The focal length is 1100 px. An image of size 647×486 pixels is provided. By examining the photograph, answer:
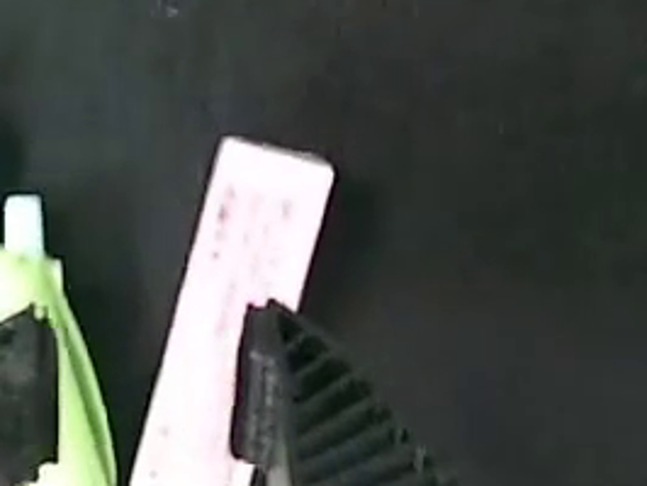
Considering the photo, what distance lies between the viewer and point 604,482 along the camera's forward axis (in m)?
0.177

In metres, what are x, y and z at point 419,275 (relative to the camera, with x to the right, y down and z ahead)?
(0.014, 0.005, 0.172)

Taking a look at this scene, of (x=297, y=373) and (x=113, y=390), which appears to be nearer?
(x=297, y=373)

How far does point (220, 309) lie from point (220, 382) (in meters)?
0.011

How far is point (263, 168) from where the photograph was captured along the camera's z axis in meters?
0.160

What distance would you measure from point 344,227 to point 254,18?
1.36 inches

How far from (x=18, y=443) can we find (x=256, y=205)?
2.28 inches

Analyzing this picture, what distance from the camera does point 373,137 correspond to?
17.0 centimetres

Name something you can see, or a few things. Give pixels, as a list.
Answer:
- pink eraser (220,334)

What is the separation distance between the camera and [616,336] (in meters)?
0.175

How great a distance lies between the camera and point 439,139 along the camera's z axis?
0.170 m

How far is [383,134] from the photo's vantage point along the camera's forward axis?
0.556 feet

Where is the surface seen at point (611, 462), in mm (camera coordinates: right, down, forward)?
(42, 33, 177)

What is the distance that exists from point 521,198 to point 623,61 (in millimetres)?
24

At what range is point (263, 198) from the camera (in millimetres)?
161

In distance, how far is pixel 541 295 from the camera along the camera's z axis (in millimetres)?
174
